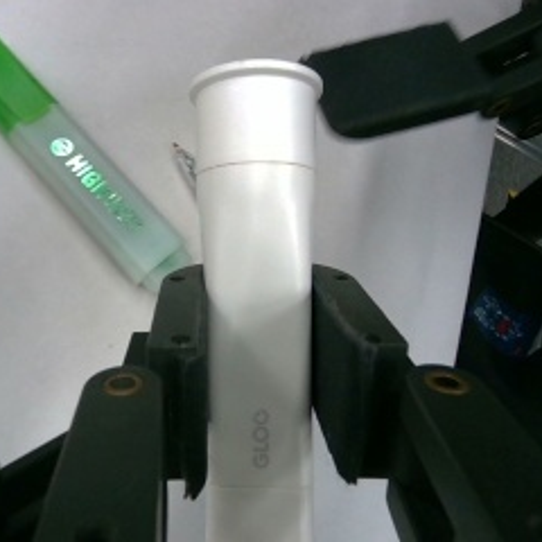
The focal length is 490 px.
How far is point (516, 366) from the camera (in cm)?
30.6
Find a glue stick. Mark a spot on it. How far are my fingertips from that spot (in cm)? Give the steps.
Where the fingertips would meet: pixel (256, 303), depth ≈ 11.4 cm
Glue stick: pixel (256, 281), depth ≈ 7.8 cm
Ahead = object depth - fingertip depth = 7.8 - 11.4 = -3.6 cm
Right of the fingertips ≈ -0.3 cm
Down from the fingertips ≈ -0.6 cm
Total distance = sqrt(ahead^2 + right^2 + down^2) = sqrt((-3.6)^2 + (-0.3)^2 + (-0.6)^2) = 3.7 cm
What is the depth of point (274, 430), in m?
0.08
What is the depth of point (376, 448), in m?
0.07
